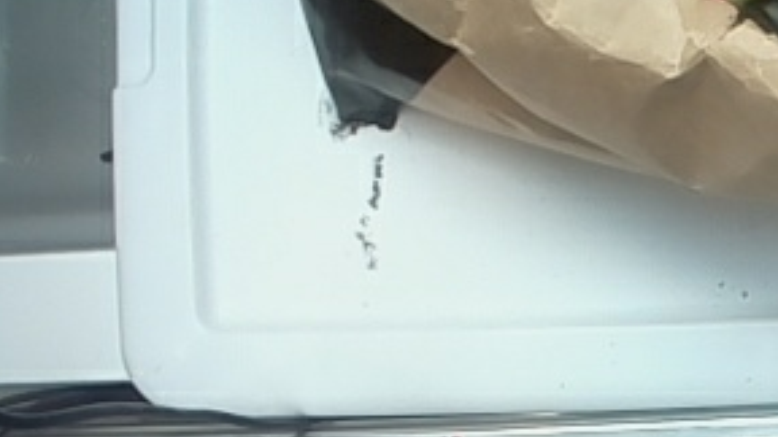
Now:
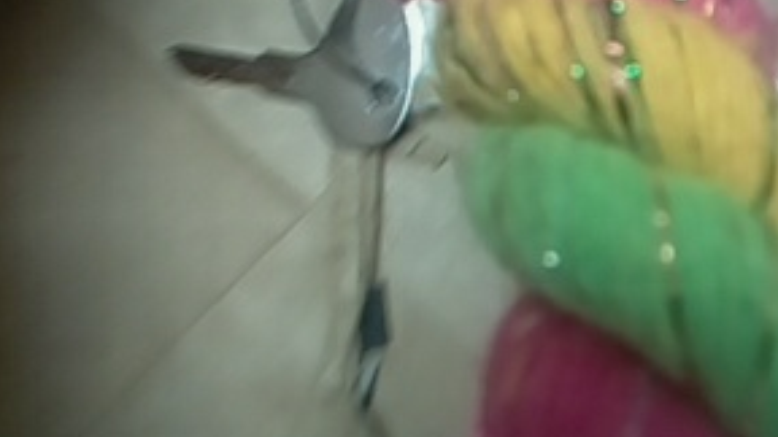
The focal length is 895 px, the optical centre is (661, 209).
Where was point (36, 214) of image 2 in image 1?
out of view
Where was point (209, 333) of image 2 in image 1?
out of view
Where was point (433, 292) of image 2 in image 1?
out of view
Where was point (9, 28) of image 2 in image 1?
out of view
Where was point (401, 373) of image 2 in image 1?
out of view
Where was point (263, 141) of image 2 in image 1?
out of view
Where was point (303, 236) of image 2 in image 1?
out of view
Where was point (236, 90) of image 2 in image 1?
out of view
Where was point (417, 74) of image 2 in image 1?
out of view
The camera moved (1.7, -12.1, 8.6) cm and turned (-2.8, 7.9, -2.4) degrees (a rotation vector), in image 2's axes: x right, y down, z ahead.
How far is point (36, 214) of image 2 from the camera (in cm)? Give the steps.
In image 1: out of view, so can't triangulate
Depth ≈ 15.6 cm
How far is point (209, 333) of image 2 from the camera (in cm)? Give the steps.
In image 1: out of view, so can't triangulate
Depth ≈ 16.2 cm
